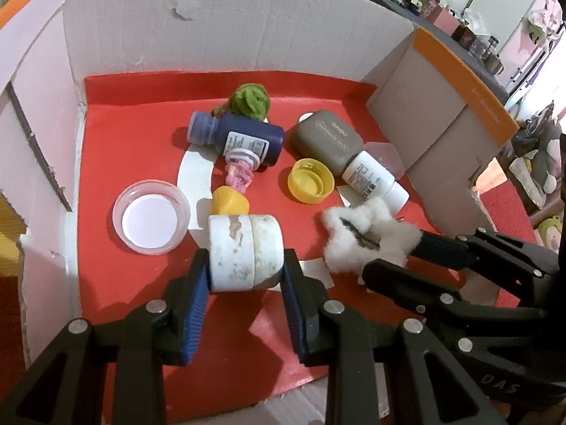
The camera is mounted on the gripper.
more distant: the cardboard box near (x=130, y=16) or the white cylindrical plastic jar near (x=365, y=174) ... The white cylindrical plastic jar
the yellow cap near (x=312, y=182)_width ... 3.0 cm
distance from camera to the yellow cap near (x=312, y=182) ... 17.5 cm
